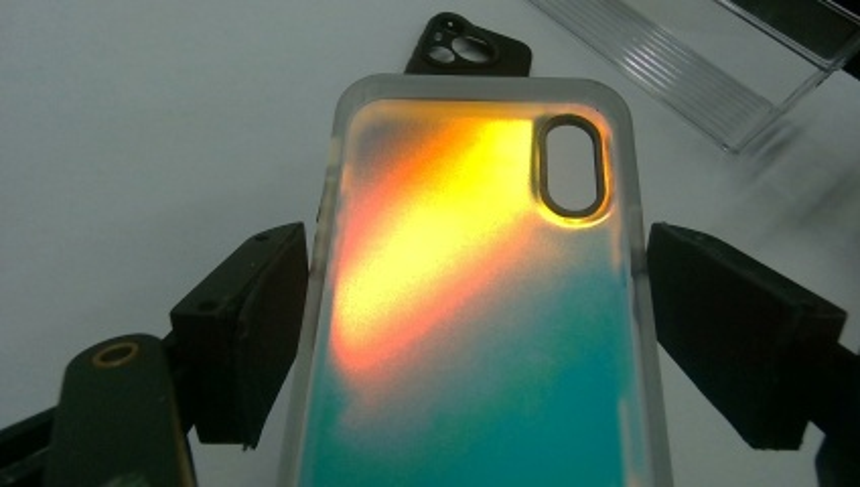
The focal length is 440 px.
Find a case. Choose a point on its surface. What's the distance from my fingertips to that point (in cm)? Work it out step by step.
Where the fingertips would meet: pixel (469, 251), depth ~ 11.2 cm
Case: pixel (475, 380), depth ~ 7.8 cm
Ahead = object depth - fingertip depth = 7.8 - 11.2 = -3.4 cm
Right of the fingertips ~ -0.2 cm
Down from the fingertips ~ 2.2 cm
Distance = sqrt(ahead**2 + right**2 + down**2) = sqrt((-3.4)**2 + (-0.2)**2 + 2.2**2) = 4.1 cm
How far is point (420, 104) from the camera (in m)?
0.096
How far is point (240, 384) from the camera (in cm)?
6.7
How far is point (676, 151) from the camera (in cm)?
29.8
